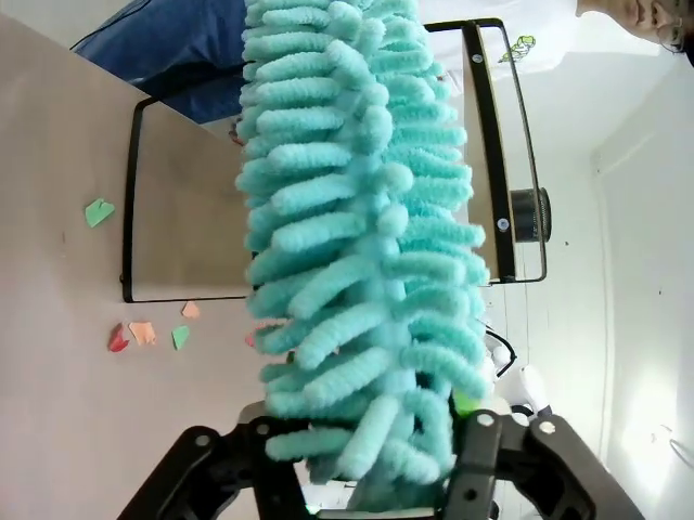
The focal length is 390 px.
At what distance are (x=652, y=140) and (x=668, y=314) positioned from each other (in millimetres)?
1193

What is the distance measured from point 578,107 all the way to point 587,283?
4.962 ft

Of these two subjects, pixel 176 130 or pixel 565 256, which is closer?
pixel 176 130

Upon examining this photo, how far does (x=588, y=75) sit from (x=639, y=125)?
0.678 metres

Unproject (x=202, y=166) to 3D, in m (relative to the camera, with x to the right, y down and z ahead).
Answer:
(-0.187, -0.129, 0.473)

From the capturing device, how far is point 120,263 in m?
0.334

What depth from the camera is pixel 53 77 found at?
24.3cm

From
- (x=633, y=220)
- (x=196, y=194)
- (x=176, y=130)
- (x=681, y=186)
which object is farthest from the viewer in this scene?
(x=633, y=220)

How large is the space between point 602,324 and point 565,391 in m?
0.678

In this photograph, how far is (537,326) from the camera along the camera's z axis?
3085 mm

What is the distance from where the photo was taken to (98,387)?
0.949ft

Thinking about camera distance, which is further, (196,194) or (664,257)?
(664,257)

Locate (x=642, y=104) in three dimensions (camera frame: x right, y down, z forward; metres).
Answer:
(2.041, -1.116, 1.998)

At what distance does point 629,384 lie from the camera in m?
2.549

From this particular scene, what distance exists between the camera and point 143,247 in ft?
1.206

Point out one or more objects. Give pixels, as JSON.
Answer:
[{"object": "duster", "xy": [347, 239]}]

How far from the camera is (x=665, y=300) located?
81.37 inches

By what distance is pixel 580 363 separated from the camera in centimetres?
296.4
